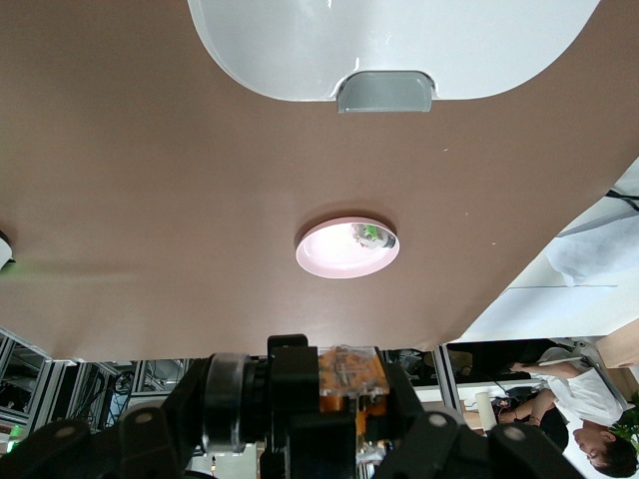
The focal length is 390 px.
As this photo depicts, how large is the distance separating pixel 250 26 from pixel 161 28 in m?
0.199

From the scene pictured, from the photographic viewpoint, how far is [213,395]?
0.418 ft

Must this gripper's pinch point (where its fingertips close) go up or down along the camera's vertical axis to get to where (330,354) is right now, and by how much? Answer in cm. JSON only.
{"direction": "up", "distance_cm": 2.0}

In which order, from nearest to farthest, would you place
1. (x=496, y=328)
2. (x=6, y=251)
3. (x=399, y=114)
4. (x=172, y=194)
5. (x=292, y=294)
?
(x=399, y=114)
(x=172, y=194)
(x=6, y=251)
(x=292, y=294)
(x=496, y=328)

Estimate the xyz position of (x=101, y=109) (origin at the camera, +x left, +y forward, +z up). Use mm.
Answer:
(245, 424, 149)

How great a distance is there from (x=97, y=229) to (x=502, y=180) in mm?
625

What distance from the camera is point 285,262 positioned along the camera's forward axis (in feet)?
2.383

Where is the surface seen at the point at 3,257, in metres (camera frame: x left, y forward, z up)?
(0.532, 0.639, -0.024)

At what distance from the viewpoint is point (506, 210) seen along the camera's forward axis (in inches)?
24.76

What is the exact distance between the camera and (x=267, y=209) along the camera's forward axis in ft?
1.936

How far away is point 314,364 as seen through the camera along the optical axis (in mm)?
138

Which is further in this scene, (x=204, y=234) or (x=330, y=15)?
(x=204, y=234)

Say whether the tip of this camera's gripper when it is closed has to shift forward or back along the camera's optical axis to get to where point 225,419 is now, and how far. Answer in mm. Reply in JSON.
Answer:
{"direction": "back", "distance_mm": 39}

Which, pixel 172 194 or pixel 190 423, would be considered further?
pixel 172 194

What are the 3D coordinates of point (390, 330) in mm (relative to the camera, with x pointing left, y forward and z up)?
(-188, 1070, -241)

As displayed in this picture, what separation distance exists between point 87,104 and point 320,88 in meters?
0.312

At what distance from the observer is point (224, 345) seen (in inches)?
42.96

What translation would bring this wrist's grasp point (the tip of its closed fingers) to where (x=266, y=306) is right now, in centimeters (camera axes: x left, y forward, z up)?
(11.9, 72.3, -8.2)

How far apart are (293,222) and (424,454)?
542mm

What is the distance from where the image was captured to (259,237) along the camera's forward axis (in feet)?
2.136

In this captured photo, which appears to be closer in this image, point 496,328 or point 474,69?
point 474,69

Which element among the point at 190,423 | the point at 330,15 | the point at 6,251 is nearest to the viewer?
the point at 190,423

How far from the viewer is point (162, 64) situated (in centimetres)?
38.7

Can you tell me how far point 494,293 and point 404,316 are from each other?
0.223 metres

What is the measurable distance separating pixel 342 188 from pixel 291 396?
17.89 inches

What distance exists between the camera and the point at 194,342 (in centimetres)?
105.3

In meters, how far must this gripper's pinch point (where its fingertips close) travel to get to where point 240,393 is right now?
0.042
